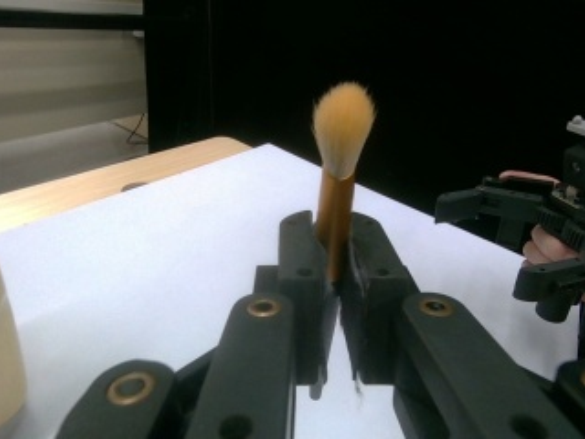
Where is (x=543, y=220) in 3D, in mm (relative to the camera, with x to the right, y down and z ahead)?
(189, 1, 297)

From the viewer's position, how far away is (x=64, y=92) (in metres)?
1.491

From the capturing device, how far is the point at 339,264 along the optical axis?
9.4 cm

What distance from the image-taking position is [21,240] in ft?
1.213

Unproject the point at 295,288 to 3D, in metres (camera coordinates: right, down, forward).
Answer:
(0.001, 0.013, 0.076)

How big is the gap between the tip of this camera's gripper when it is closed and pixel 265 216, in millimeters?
379

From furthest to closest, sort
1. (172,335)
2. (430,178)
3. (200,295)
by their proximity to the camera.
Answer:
1. (430,178)
2. (200,295)
3. (172,335)

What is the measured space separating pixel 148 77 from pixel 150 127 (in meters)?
0.181

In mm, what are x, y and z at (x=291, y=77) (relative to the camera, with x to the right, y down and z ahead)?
(-3, -451, 1261)

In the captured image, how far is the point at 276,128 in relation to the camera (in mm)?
1380

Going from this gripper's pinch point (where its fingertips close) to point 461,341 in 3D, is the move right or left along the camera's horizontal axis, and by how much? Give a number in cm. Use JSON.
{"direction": "right", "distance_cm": 1.8}

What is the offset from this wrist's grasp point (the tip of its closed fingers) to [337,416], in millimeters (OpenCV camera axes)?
(23, 133, 169)

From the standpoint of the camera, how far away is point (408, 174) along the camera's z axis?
1133 millimetres

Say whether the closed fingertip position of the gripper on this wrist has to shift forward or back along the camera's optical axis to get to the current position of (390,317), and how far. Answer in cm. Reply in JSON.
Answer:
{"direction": "back", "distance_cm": 3.6}

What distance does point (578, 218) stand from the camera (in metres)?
0.278

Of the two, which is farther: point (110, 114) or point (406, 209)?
point (110, 114)

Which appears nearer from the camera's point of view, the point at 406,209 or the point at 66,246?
the point at 66,246

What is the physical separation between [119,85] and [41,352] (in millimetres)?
1658

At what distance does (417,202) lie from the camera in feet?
3.761

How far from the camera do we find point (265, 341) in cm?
6.1

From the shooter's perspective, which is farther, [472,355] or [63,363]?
[63,363]

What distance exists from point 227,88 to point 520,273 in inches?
54.20

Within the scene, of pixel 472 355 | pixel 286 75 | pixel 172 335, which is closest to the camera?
pixel 472 355

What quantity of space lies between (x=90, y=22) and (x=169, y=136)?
1.647 feet

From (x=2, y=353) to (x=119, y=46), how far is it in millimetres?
1692

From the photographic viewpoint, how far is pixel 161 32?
1266mm
